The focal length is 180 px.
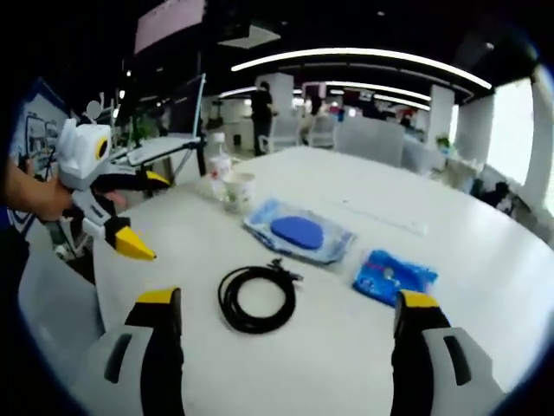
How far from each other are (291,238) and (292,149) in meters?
0.807

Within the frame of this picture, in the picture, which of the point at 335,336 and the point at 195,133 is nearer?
the point at 335,336

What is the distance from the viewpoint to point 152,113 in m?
3.414

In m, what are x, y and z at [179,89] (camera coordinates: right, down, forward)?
(-0.486, -0.558, 0.604)

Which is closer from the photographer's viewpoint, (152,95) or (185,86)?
(185,86)

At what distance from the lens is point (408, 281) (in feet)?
0.748

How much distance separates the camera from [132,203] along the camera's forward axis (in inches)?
51.41

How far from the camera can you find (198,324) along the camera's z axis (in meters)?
0.189

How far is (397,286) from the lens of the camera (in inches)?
8.97

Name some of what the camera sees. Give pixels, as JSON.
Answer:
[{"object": "cable", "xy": [256, 297]}]

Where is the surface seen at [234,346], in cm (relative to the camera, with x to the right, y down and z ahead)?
(-6.1, 16.2, 17.1)

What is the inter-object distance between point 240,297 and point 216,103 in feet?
18.986

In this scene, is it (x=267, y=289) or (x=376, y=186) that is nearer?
(x=267, y=289)

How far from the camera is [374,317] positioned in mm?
201

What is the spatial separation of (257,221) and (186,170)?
5.738 ft

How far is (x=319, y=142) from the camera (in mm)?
2748

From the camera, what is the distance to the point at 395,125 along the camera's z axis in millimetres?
978

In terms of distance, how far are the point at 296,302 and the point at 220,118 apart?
219.34 inches
